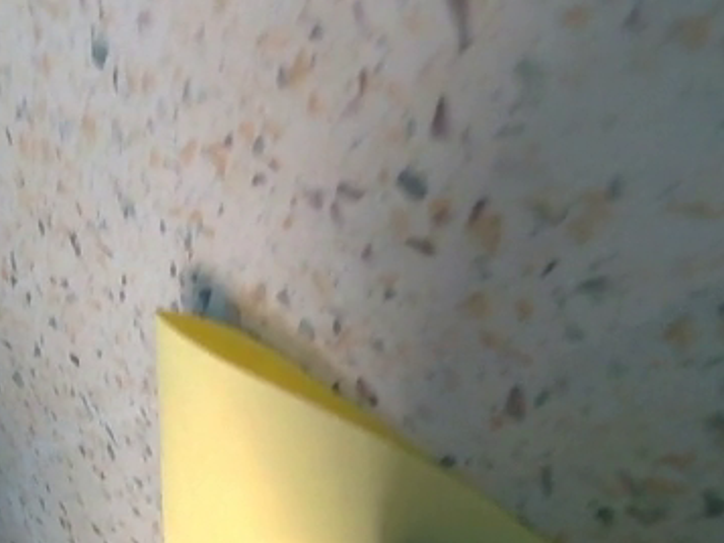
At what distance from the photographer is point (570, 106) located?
0.062m

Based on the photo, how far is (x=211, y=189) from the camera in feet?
0.310

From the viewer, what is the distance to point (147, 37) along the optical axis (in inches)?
3.74

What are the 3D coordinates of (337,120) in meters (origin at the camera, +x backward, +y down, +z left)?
(-0.078, -0.015, 0.002)

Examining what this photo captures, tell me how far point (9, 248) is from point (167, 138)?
0.184 ft

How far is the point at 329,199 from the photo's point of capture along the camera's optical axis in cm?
8.2

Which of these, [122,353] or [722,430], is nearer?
[722,430]

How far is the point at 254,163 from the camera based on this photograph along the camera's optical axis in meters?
0.088

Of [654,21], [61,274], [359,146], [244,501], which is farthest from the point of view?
[61,274]

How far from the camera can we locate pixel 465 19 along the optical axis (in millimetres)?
66

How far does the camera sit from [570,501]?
0.235 feet

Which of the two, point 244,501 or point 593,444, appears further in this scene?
point 244,501

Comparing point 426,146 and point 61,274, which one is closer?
point 426,146

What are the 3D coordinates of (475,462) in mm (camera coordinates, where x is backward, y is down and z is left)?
(-78, 19, -11)

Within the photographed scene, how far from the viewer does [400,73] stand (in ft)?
0.235

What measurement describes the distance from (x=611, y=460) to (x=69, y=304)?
9.3cm

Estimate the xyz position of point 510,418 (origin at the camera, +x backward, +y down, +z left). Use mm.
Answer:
(-74, 14, -14)

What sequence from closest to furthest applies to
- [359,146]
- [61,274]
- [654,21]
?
[654,21] → [359,146] → [61,274]

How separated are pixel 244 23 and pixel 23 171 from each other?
6.0cm

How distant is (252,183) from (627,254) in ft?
0.144

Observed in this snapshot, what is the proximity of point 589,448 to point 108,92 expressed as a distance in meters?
0.074

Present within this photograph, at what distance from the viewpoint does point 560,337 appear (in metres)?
0.068
